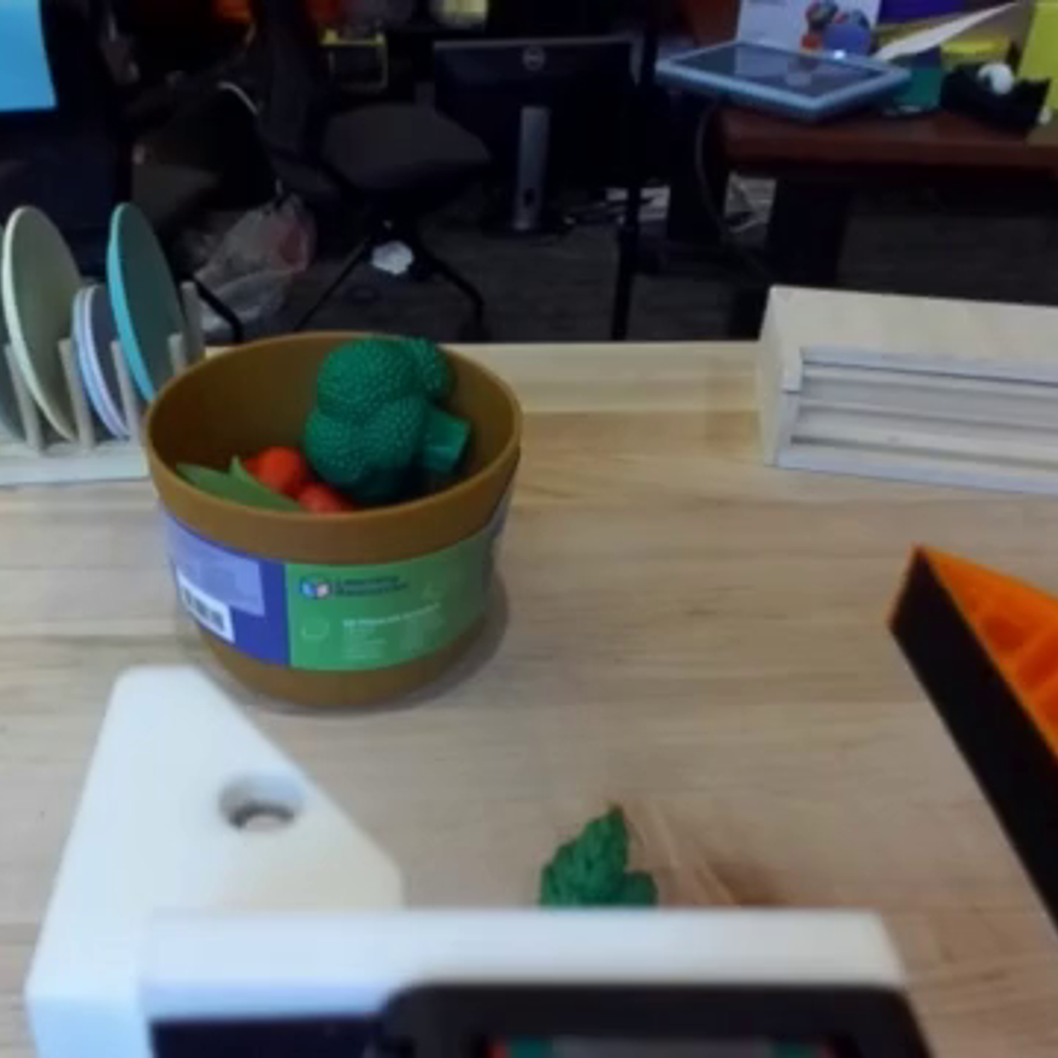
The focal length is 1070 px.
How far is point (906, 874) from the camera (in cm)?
35.0
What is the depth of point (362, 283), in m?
2.936
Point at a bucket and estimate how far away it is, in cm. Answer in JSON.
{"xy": [336, 601], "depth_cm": 36.7}
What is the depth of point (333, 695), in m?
0.402
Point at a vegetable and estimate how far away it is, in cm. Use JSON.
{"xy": [383, 430], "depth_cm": 40.9}
